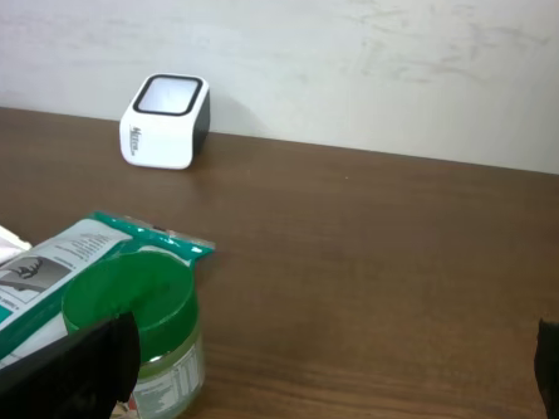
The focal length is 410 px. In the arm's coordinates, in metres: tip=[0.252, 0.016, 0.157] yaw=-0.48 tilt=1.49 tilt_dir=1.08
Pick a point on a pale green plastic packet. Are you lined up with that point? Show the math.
Pale green plastic packet: at (8, 306)
Going straight down, the gripper lands: below the picture
Error right in the picture ≈ -0.211 m
Error up in the picture ≈ 0.139 m
Picture right, in the arm's axes = (cos(yaw), sin(yaw)) = (cos(-0.48), sin(-0.48)) = (0.887, -0.462)
Picture up, in the arm's axes = (-sin(yaw), cos(yaw)) = (0.462, 0.887)
Move = error right × picture right + error up × picture up = -0.211 × (0.887, -0.462) + 0.139 × (0.462, 0.887) = (-0.123, 0.221) m
Target = tip + move = (0.252, 0.016) + (-0.123, 0.221) = (0.129, 0.237) m
Distance to move = √((-0.123)² + 0.221²) = 0.253 m
Lined up (within 0.02 m)? 0.253 ≥ 0.02, so no
